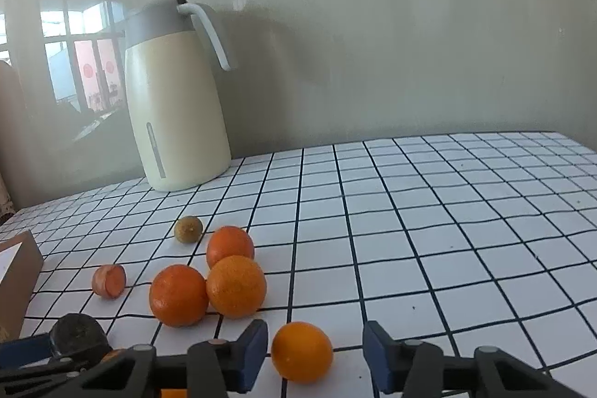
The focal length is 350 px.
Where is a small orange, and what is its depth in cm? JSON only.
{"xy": [302, 351], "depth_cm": 16.0}
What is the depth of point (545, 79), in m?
0.46
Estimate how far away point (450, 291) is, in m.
0.21
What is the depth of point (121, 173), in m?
0.56
